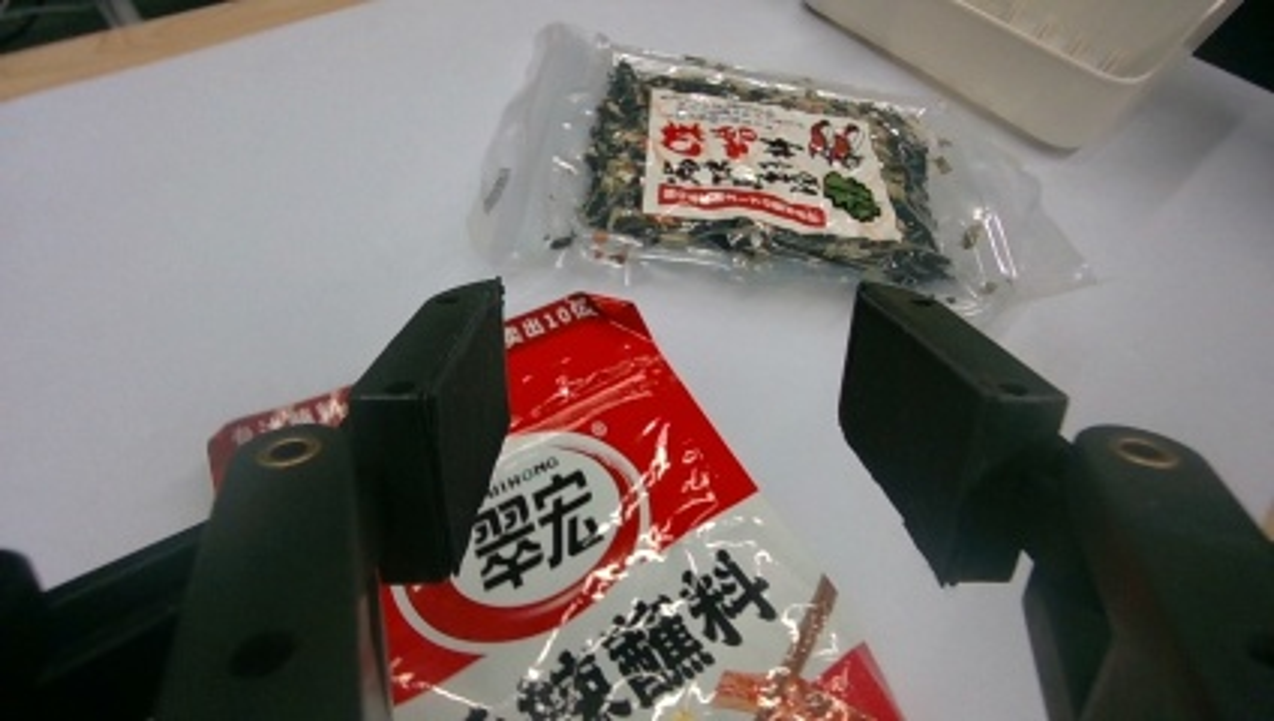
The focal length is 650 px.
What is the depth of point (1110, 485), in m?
0.067
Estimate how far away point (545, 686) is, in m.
0.186
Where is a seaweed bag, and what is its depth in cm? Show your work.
Position in the image: (674, 160)
Endpoints: (497, 139), (1044, 215)
Span in pixels = √((1044 - 497)² + (215 - 139)²) = 552 px
Physical span ≈ 27.2 cm
Distance from the camera = focal length × physical span / span in pixels = 650 × 27.2 / 552 = 32.0 cm
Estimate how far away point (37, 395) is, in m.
0.220
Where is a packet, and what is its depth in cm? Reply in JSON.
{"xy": [638, 605], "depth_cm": 20.3}
